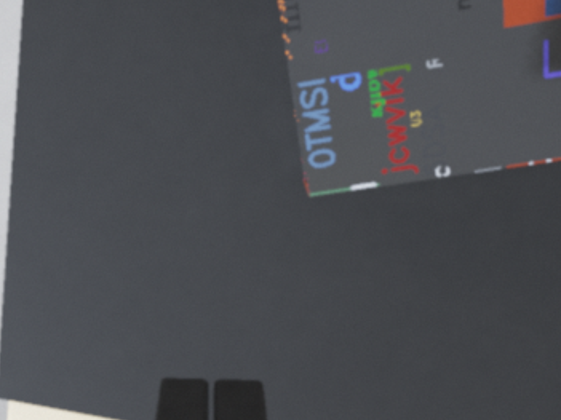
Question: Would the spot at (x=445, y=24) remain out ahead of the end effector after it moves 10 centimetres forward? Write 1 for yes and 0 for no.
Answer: 0

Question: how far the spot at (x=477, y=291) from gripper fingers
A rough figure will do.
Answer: 14 centimetres

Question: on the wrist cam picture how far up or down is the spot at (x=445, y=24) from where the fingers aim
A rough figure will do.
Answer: up by 7 centimetres

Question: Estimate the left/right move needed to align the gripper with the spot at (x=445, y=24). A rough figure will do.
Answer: right by 7 centimetres

